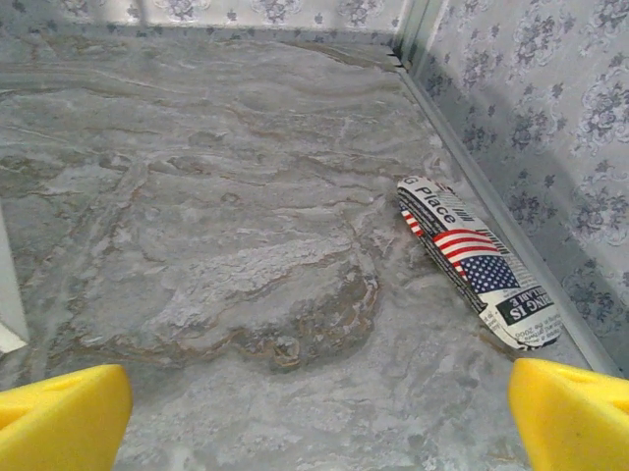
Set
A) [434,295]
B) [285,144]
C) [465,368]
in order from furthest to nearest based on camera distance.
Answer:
[285,144], [434,295], [465,368]

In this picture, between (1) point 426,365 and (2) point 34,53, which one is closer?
(1) point 426,365

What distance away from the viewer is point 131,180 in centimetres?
31.8

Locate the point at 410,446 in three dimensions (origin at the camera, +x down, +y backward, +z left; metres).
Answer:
(0.126, -0.228, -0.056)

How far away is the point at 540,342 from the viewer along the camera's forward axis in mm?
254

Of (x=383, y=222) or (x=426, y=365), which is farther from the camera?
(x=383, y=222)

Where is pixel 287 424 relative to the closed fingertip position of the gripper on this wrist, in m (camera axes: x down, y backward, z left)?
(0.076, -0.132, 0.018)

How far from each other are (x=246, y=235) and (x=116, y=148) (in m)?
0.148

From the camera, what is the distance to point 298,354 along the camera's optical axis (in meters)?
0.251

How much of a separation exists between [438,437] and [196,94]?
0.376m

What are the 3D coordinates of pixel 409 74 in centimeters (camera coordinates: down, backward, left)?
(-24.7, -58.2, -14.3)

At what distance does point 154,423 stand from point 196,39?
430 mm

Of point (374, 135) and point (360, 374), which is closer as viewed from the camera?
point (360, 374)

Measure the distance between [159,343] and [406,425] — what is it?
0.162 metres

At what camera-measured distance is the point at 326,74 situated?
46.2 centimetres

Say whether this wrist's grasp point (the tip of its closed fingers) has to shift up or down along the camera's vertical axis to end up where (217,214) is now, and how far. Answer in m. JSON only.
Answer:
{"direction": "up", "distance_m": 0.053}

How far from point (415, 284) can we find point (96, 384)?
0.250 meters

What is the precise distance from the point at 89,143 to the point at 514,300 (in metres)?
0.365

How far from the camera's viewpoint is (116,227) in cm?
28.8

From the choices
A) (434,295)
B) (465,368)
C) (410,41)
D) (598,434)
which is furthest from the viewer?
(410,41)

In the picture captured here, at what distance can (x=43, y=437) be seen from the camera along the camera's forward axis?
0.066 meters

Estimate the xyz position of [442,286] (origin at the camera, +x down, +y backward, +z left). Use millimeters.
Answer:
(39, -301, -100)

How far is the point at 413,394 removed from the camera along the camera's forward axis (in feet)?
0.810

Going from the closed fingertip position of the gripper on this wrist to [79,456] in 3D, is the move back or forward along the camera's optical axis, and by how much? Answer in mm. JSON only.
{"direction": "back", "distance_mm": 18}

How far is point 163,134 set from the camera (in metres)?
0.356

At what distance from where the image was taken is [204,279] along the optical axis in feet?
0.897

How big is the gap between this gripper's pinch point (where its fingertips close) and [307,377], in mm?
160
